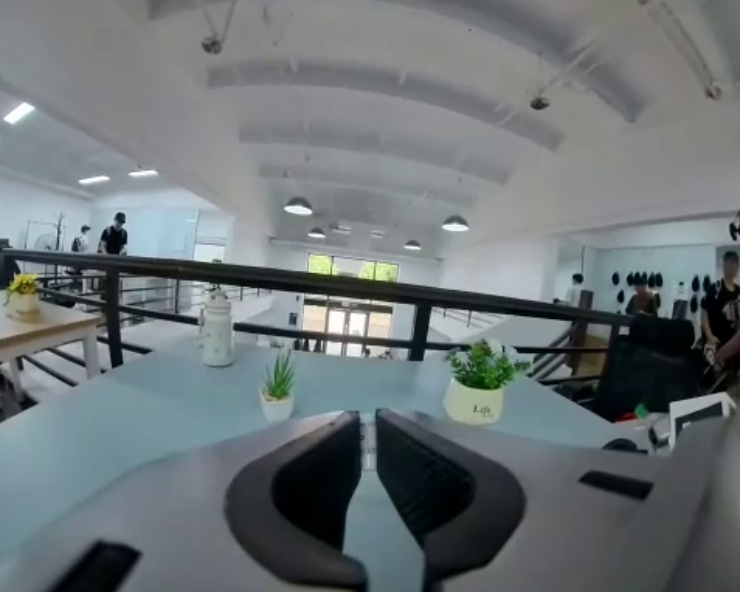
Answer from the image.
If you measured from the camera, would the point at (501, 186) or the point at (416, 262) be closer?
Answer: I'd say the point at (501, 186).
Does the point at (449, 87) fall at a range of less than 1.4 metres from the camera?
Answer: no
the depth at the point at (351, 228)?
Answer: 5.86 metres.
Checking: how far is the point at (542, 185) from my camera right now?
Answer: I'd say 3.73 metres.
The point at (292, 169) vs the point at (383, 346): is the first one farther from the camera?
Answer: yes
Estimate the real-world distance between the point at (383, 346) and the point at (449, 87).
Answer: Around 3.55 metres, point to point.
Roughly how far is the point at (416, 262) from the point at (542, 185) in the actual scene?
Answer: Best guess: 3.54 metres.
